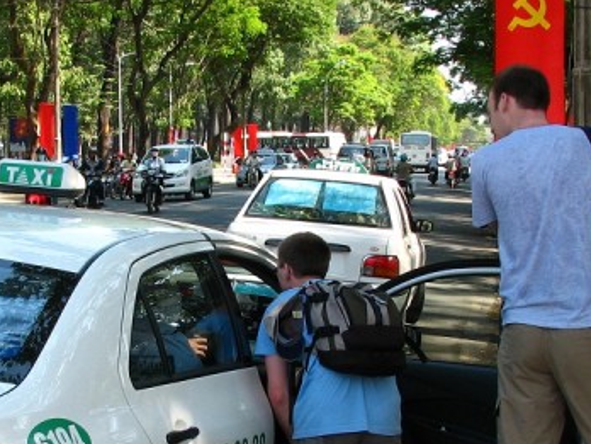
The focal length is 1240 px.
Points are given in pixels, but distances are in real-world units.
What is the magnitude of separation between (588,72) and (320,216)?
3794 mm

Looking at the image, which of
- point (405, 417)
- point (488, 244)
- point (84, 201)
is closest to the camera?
point (405, 417)

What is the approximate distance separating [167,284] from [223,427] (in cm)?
54

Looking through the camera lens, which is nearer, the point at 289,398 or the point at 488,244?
the point at 289,398

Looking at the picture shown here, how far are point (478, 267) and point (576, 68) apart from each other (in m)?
4.73

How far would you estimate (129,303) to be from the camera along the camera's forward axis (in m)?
4.01

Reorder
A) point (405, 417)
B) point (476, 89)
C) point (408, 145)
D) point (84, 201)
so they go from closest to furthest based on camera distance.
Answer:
1. point (405, 417)
2. point (84, 201)
3. point (476, 89)
4. point (408, 145)

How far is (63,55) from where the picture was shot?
52319mm

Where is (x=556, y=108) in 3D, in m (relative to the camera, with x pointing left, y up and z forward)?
(-2.19, 0.95, 10.90)

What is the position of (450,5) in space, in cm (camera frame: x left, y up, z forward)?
(-438, 611, 3667)

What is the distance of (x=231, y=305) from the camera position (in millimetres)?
4836

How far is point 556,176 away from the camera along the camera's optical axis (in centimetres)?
421

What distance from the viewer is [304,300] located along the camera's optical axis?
4.54m

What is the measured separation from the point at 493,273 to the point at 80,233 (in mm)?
1813

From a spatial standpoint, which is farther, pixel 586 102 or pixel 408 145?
pixel 408 145

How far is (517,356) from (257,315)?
175 centimetres

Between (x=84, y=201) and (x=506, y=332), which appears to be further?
(x=84, y=201)

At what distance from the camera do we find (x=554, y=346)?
4.19 meters

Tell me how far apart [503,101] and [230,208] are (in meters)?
29.8

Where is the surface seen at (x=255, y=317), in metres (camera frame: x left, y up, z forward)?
(0.18, -0.44, 5.72)

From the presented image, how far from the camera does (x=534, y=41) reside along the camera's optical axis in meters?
10.7

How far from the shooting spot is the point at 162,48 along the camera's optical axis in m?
59.3

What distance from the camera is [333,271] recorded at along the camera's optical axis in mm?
12132
